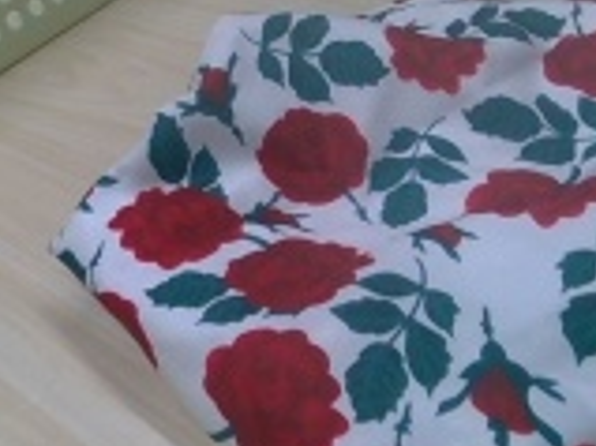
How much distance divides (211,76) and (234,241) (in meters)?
0.054

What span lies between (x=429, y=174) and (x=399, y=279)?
5.1 cm

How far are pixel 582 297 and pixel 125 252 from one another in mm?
121

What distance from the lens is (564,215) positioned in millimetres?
216

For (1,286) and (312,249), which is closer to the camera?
(312,249)

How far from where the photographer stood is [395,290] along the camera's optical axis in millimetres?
210

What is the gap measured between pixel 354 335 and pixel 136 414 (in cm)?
7.0

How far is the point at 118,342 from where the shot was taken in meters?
0.250

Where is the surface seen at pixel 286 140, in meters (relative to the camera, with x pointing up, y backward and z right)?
(0.026, -0.255, -0.004)

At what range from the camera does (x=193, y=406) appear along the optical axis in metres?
0.212

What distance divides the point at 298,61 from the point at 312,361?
109 mm

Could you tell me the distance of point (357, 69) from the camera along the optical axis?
0.263 m

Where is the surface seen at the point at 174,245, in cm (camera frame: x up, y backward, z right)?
(-0.6, -23.4, -3.6)

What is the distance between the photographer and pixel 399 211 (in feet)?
0.819

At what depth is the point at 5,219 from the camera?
313 millimetres

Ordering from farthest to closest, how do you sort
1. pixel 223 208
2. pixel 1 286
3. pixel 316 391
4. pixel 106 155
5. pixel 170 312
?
pixel 106 155 > pixel 1 286 > pixel 223 208 > pixel 170 312 > pixel 316 391

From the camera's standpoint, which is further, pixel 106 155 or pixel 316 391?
pixel 106 155

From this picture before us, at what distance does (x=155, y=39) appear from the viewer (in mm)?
409

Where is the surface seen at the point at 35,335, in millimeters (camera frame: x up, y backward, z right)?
(-37, -259, -85)

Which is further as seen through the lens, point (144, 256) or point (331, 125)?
point (331, 125)

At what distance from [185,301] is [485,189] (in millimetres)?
93

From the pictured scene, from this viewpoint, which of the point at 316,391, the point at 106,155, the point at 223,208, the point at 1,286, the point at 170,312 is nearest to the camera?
the point at 316,391

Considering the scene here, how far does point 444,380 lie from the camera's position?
0.194m
